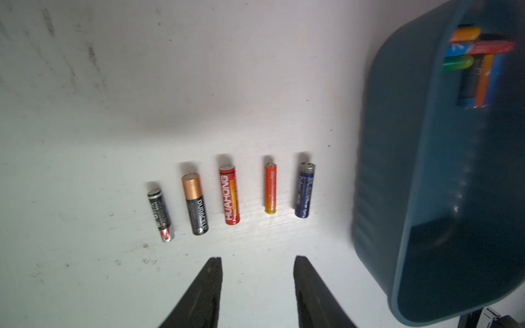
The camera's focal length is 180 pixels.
Before approaching the black-and-blue battery near column 307, row 169, how far must I move horizontally and vertically to be lined up, in cm?

4.0 centimetres right, then 1.2 centimetres up.

What's the lateral misalignment of the red battery near column 227, row 170 relative to the jaws, in cm?

2.6 centimetres left.

What is the forward (approach-axis) distance from the jaw tips to the black-and-blue battery near column 307, row 169, in cm?

7.6 centimetres.

For this image, determine the depth of the red battery near column 227, row 170. Answer in cm.

14.4 centimetres.

